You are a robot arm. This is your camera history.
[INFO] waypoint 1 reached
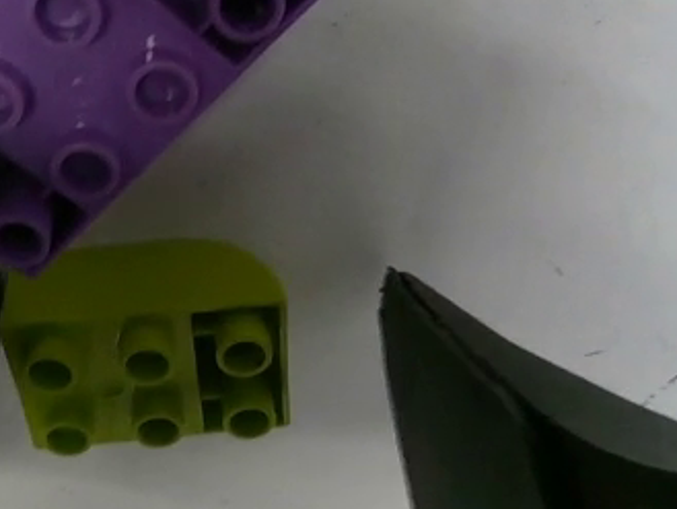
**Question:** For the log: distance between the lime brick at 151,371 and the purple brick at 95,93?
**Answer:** Close to 5.1 centimeters.

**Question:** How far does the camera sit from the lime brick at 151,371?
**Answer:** 13.3 centimeters, roughly.

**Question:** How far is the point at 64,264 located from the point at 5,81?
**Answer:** Around 4.8 centimeters.

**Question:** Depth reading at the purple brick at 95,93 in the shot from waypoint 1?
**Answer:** The camera is 10.2 centimeters from the purple brick at 95,93 in the shot from waypoint 1.

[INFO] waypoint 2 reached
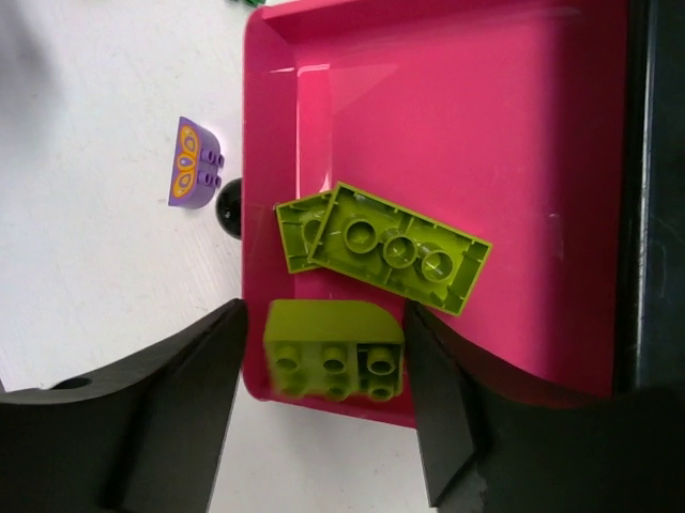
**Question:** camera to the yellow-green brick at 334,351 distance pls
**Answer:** Estimated at 13.2 centimeters.

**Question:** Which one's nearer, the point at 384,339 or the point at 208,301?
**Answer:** The point at 384,339, by the look of it.

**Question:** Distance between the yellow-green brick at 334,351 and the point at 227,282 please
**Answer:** Around 21.4 centimeters.

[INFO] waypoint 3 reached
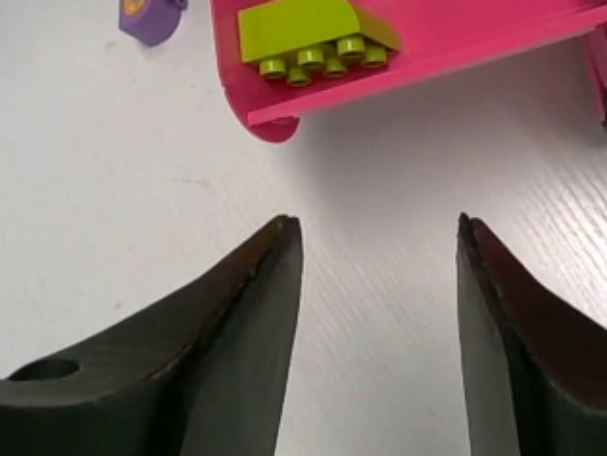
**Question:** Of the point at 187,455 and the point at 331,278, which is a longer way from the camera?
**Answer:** Looks like the point at 331,278.

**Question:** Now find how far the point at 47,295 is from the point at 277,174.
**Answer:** Around 14.6 centimeters.

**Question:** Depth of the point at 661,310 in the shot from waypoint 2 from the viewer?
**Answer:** 11.4 centimeters or so.

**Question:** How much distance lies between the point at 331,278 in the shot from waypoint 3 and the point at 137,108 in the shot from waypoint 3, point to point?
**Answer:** Best guess: 14.6 centimeters.

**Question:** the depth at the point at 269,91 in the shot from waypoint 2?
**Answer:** 18.5 centimeters.

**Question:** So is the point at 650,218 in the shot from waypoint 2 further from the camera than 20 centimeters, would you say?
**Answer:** No

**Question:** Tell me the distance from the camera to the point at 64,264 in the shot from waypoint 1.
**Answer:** The point at 64,264 in the shot from waypoint 1 sits about 13.8 centimeters away.

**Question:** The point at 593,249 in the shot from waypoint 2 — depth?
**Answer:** 14.7 centimeters, roughly.

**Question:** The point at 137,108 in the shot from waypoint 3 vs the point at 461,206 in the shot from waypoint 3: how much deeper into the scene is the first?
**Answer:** 6.3 centimeters behind.

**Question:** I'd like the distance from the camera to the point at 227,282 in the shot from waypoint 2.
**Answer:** Roughly 32.6 centimeters from the viewpoint.

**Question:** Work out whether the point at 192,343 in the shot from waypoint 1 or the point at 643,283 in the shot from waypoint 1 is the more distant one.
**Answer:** The point at 643,283 in the shot from waypoint 1 is deeper.

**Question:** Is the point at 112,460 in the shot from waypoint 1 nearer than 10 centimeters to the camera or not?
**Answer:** No

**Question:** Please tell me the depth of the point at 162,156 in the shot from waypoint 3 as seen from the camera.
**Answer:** Depth: 42.1 centimeters.

